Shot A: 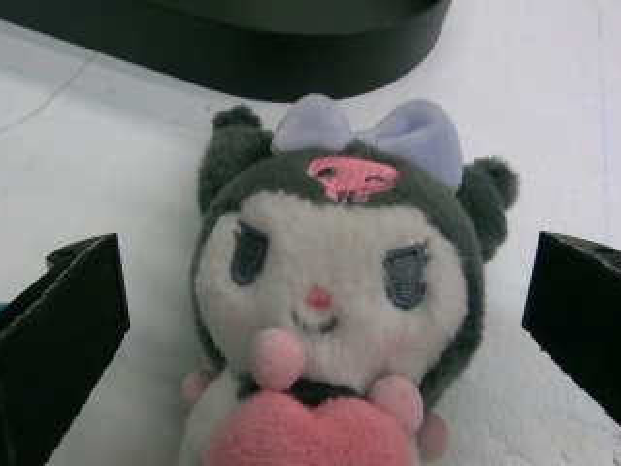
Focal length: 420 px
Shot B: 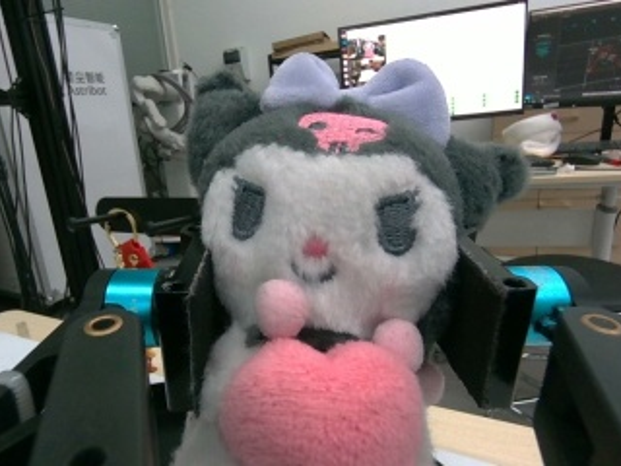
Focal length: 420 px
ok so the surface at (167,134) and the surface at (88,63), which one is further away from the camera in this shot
The surface at (167,134).
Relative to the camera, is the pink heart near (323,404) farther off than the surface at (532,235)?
No.
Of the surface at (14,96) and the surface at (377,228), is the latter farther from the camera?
No.
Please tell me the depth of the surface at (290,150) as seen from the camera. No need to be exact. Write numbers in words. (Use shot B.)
Seven centimetres.
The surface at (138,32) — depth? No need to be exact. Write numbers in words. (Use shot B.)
Three hundred twenty-one centimetres.
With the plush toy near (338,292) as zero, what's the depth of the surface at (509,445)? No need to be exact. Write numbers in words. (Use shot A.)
Four centimetres.
